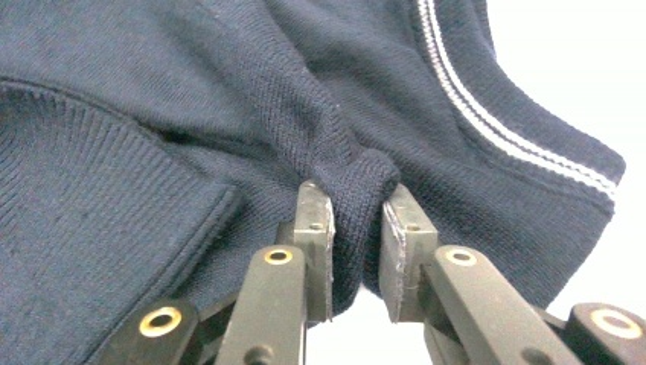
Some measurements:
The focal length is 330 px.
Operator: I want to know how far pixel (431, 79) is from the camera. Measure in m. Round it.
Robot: Approximately 0.14 metres
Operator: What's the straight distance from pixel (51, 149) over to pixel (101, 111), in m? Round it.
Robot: Approximately 0.03 metres
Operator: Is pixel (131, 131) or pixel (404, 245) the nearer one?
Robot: Pixel (404, 245)
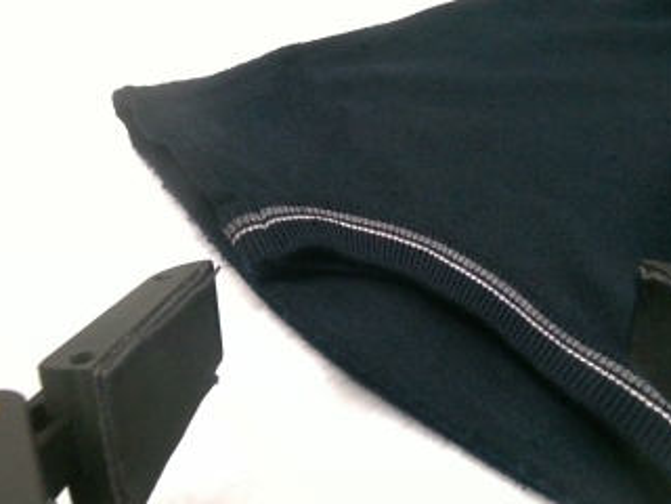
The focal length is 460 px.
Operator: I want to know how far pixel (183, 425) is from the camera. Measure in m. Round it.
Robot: Approximately 0.08 metres
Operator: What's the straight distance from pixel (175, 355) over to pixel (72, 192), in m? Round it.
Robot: Approximately 0.14 metres
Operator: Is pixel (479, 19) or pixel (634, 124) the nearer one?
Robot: Pixel (634, 124)
